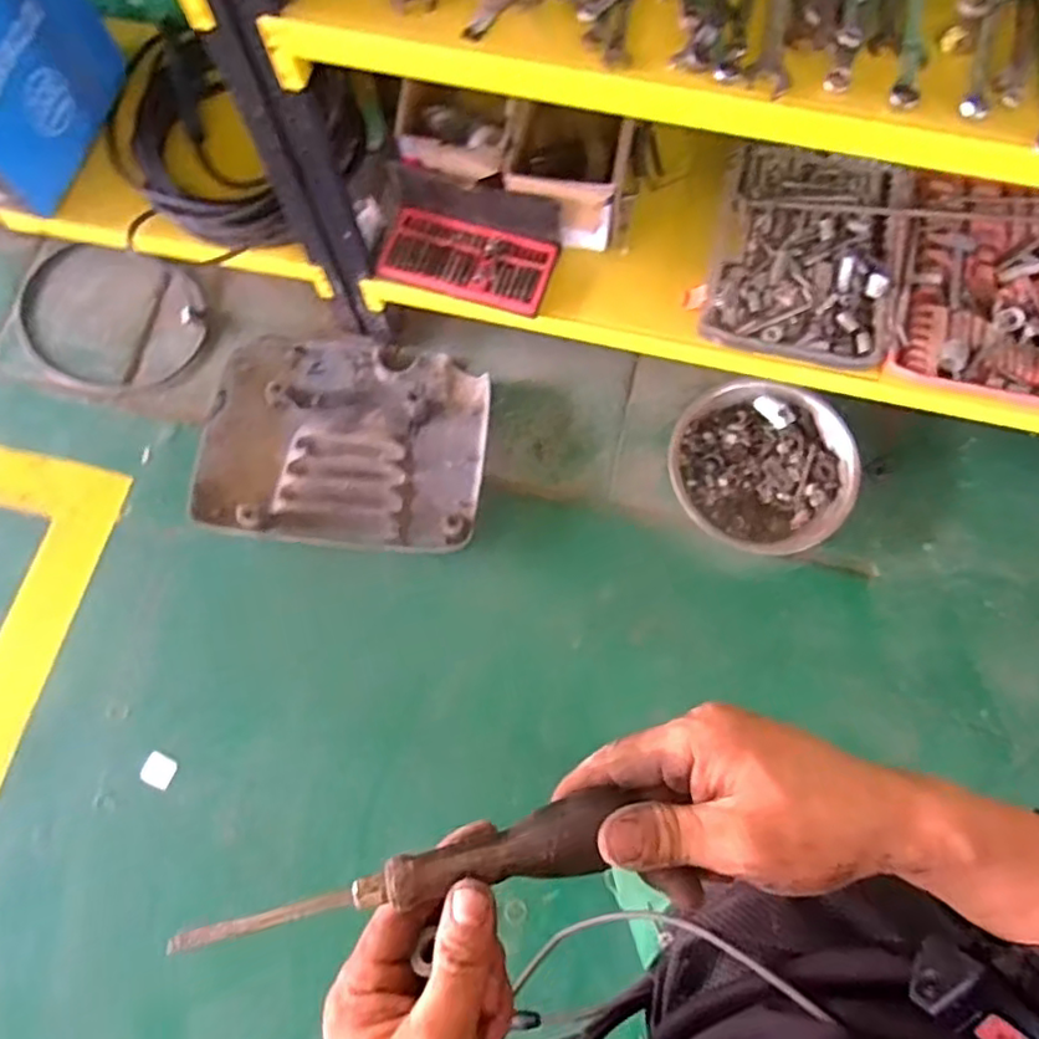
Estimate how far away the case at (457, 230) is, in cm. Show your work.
Opposite edges: (387, 220), (556, 263)
Real size ≈ 31.6 cm
Apparent size = √((556 − 387)² + (263 − 220)²) = 174 px
Focal length ≈ 730 px
Distance = focal length × real size ÷ apparent size = 730 × 31.6 ÷ 174 = 132.6 cm
